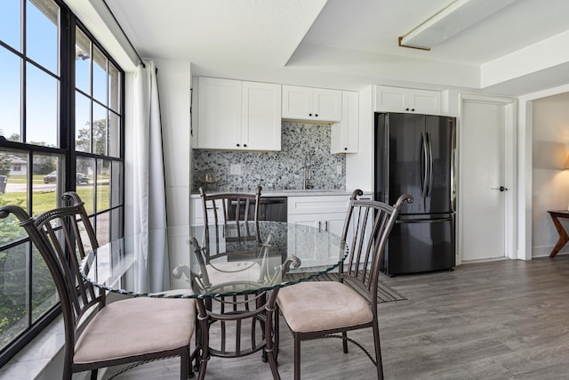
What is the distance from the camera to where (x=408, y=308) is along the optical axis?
248 centimetres

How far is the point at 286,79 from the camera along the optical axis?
3260mm

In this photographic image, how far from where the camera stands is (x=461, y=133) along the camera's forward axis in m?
3.77

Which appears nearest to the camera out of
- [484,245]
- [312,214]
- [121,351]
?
[121,351]

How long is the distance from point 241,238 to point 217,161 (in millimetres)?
1826

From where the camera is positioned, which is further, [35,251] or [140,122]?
[140,122]

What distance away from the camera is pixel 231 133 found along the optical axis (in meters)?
3.28

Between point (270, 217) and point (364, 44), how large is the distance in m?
2.05

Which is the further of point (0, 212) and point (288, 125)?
point (288, 125)

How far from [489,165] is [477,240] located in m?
1.03

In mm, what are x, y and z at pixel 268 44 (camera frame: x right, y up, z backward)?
(-130, 1217, -2424)

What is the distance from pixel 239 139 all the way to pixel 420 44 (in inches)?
82.2

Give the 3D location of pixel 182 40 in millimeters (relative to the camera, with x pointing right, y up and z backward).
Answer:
(-839, 1231, -2393)

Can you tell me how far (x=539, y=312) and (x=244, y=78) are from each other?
352 centimetres

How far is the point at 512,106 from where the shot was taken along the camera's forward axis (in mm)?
3986

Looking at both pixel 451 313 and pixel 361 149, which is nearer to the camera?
pixel 451 313

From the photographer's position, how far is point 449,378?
63.6 inches

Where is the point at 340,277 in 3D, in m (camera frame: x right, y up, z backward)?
(0.36, -0.56, -1.87)

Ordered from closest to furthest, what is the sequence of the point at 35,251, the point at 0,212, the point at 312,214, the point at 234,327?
the point at 0,212, the point at 35,251, the point at 234,327, the point at 312,214

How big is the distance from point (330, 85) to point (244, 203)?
1741mm

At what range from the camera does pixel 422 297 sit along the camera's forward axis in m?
2.72

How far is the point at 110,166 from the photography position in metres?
2.36

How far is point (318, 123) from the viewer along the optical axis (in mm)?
3883
